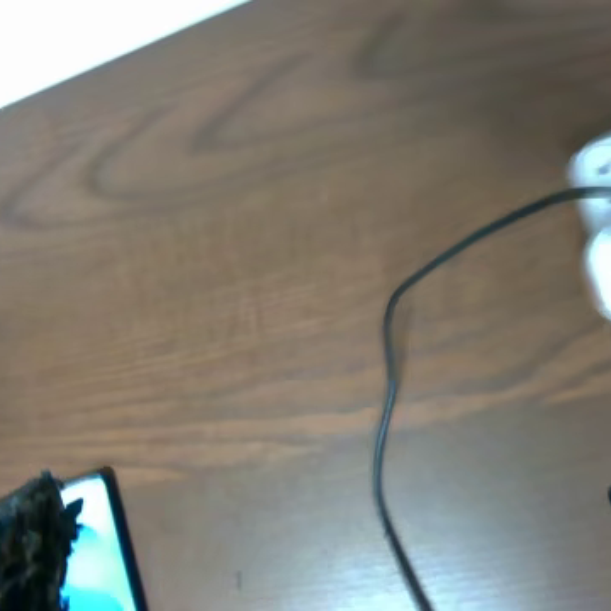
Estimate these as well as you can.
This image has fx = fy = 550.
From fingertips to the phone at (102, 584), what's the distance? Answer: 0.379 m
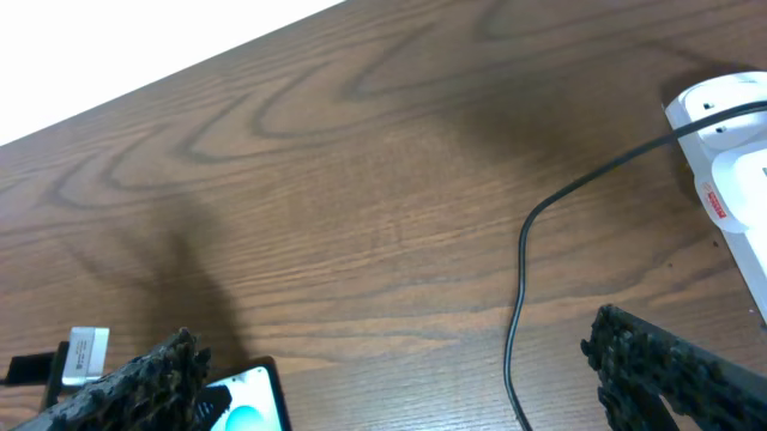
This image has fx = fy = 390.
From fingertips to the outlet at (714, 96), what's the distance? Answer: 0.308 m
